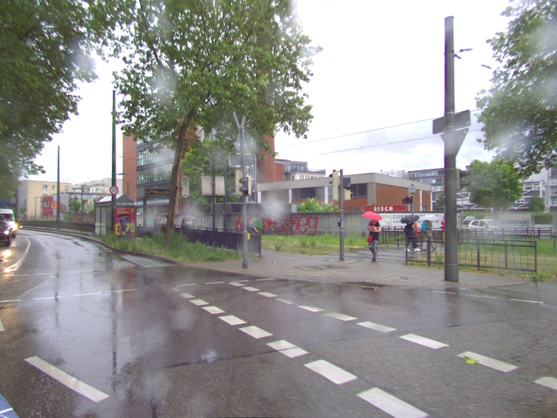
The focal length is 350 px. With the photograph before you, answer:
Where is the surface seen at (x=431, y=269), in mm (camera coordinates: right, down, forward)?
(4837, 1870, 11458)

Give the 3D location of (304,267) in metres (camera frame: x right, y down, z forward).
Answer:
(0.84, 1.91, 11.69)

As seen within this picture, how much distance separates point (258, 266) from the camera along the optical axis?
463 inches

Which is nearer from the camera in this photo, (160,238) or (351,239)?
(160,238)

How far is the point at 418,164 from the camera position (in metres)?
19.4

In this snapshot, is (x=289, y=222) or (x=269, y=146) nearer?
(x=269, y=146)

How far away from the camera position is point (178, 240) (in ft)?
49.8

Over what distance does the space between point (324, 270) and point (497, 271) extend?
5.20m

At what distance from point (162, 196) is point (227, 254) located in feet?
33.5

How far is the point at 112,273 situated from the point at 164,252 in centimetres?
781

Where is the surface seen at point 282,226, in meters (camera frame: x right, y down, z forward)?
(0.30, 1.34, 26.85)

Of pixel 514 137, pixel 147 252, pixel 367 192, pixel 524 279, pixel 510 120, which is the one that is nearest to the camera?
pixel 524 279

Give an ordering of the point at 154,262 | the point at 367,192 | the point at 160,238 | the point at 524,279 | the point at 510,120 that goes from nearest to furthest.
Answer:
1. the point at 524,279
2. the point at 154,262
3. the point at 160,238
4. the point at 510,120
5. the point at 367,192

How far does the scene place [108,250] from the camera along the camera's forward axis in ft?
60.4

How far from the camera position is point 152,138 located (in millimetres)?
17584

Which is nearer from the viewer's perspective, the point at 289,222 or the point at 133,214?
the point at 133,214

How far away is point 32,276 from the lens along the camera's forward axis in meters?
9.29

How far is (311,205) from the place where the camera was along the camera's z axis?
2749cm

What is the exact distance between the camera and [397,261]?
14.0 metres

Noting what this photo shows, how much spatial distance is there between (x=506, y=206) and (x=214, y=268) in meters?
50.3

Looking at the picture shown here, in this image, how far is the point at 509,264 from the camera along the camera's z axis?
12.8 meters

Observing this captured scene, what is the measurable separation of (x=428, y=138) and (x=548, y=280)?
10.7m

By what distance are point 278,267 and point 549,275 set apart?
7.58 metres
